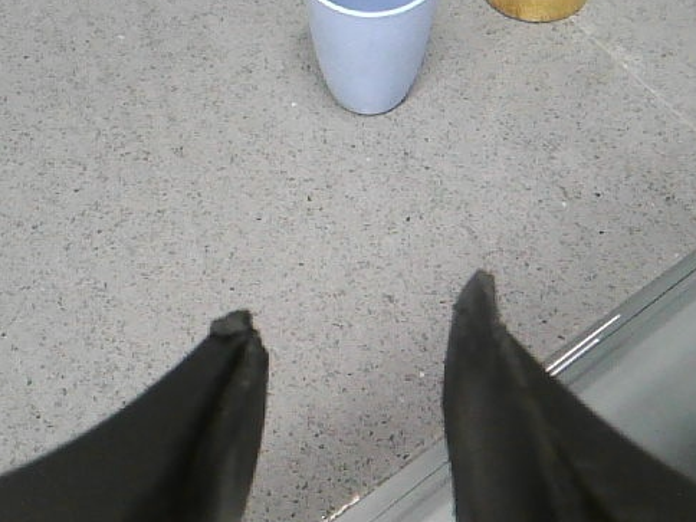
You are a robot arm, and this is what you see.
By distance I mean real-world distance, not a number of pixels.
<question>How far would I have to move to get from the spot at column 163, row 186 to the spot at column 111, row 284 in a straight line? Reply in plain English.</question>
<answer>That's roughly 6.8 centimeters.</answer>
<question>I want to know how far the spot at column 147, row 180 is from the camera. Reply in plain English.</question>
<answer>It's roughly 44.1 centimeters from the lens.</answer>
<question>I need to know if the spot at column 163, row 186 is closer than 20 centimeters to the camera. (Y/N)</question>
<answer>N</answer>
